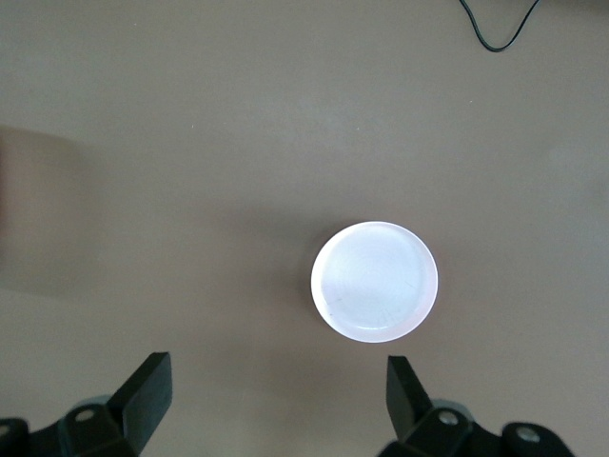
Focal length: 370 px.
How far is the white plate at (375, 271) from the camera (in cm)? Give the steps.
True span ≈ 18.5 cm
Edges: (311, 282), (437, 282)
Span in pixels = 437 - 311 = 126 px
Depth = focal length × true span / span in pixels = 370 × 18.5 / 126 = 54.3 cm
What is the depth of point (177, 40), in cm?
52.3
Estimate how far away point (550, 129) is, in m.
0.511
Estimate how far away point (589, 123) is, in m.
0.506
